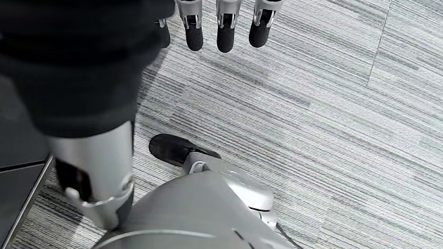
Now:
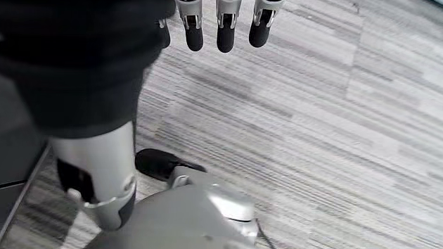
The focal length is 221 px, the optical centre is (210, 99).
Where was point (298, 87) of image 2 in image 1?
[317, 74]
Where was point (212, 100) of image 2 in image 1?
[227, 87]
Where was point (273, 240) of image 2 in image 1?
[286, 228]
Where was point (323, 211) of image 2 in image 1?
[338, 201]
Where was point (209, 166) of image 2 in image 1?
[222, 152]
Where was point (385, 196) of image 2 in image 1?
[403, 188]
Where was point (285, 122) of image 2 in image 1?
[302, 111]
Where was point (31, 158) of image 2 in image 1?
hidden
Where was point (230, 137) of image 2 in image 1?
[245, 124]
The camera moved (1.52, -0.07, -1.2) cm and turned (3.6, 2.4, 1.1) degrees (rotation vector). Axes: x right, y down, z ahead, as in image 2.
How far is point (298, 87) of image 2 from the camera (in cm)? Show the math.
Same point in image 1: (317, 74)
Lens distortion: small
Without the rotation = (317, 74) rotated by (-3.6, -2.4, -1.1) degrees = (305, 86)
Disparity in x = 305 - 298 = 7 px, too small to triangulate
Depth ~ 63.4 cm
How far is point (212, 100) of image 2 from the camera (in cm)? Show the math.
Same point in image 1: (227, 87)
Lens distortion: small
Without the rotation = (227, 87) rotated by (-3.6, -2.4, -1.1) degrees = (218, 101)
Disparity in x = 218 - 212 = 6 px, too small to triangulate
Depth ~ 59.9 cm
